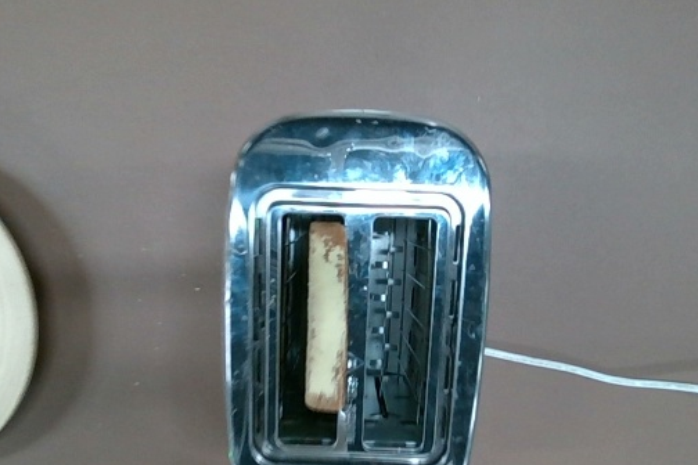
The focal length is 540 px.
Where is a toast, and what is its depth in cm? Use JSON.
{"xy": [327, 314], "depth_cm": 27.3}
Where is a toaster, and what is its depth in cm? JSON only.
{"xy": [470, 318], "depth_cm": 31.4}
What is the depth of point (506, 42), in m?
0.451
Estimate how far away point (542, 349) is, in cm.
49.5
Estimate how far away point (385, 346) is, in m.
0.410
